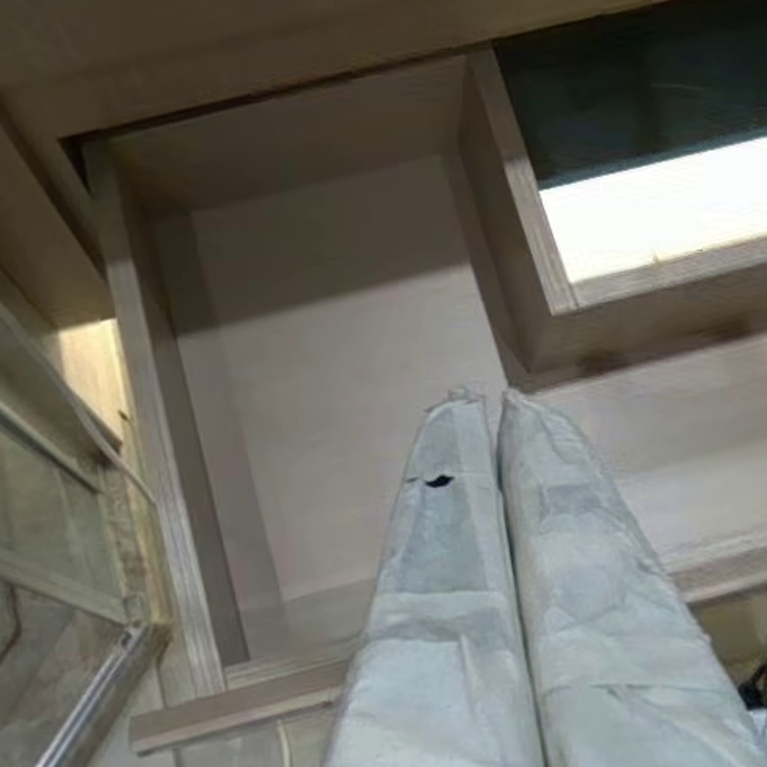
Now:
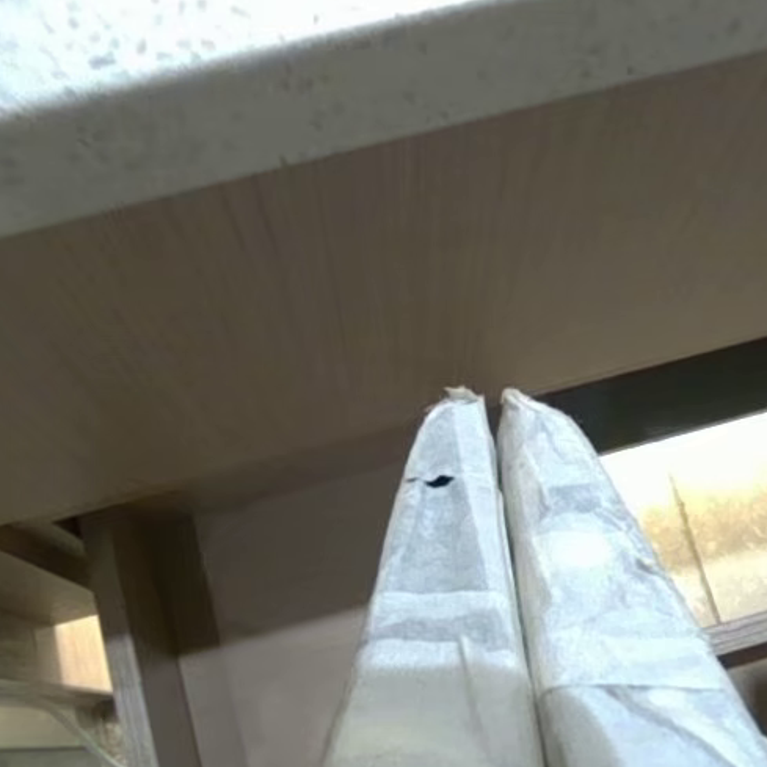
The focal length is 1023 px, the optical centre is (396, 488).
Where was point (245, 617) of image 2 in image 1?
[242, 304]
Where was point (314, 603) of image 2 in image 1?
[306, 290]
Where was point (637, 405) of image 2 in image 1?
[617, 128]
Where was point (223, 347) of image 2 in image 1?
out of view
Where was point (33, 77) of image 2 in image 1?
out of view
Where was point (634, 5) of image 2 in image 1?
out of view
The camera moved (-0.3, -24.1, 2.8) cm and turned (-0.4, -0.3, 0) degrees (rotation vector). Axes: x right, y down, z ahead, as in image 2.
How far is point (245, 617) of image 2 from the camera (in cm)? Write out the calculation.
Match in image 1: (242, 304)
Lens distortion: small
With the camera's turn undone = (242, 304) rotated by (0.4, 0.3, 0) degrees = (247, 297)
Parallax in y = 297 - 617 = -320 px
Pixels from centre = 297 - 488 = -191 px
Depth = (focal length × move down - pixels from centre × move ahead) / parallax = (1023 × (-24.1) - (-191) × 2.8) / (-320) = (-24654.3 - (-534.8)) / (-320) = -24119.5 / (-320) = 75.4 cm
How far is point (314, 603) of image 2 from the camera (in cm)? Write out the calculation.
Match in image 1: (306, 290)
Lens distortion: small
With the camera's turn undone = (306, 290) rotated by (0.4, 0.3, 0) degrees = (311, 283)
Parallax in y = 283 - 603 = -320 px
Pixels from centre = 283 - 488 = -205 px
Depth = (focal length × move down - pixels from centre × move ahead) / parallax = (1023 × (-24.1) - (-205) × 2.8) / (-320) = (-24654.3 - (-574)) / (-320) = -24080.3 / (-320) = 75.3 cm
